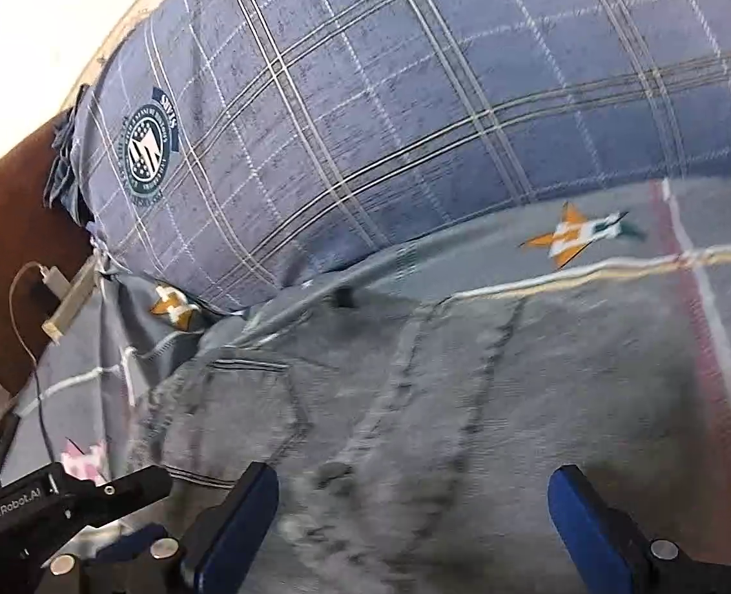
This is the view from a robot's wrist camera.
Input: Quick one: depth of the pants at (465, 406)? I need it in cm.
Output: The estimated depth of the pants at (465, 406) from the camera is 20.8 cm.
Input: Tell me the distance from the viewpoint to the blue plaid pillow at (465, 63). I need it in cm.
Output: The range from the camera to the blue plaid pillow at (465, 63) is 28.6 cm.
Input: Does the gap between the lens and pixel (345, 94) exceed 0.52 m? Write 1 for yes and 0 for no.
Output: 0
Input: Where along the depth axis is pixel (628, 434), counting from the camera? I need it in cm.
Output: The camera sees pixel (628, 434) at a depth of 14.7 cm.
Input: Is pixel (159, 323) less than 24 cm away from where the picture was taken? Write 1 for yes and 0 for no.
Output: 0
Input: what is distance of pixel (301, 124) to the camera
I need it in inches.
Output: From the viewpoint of this photo, pixel (301, 124) is 14.4 in away.
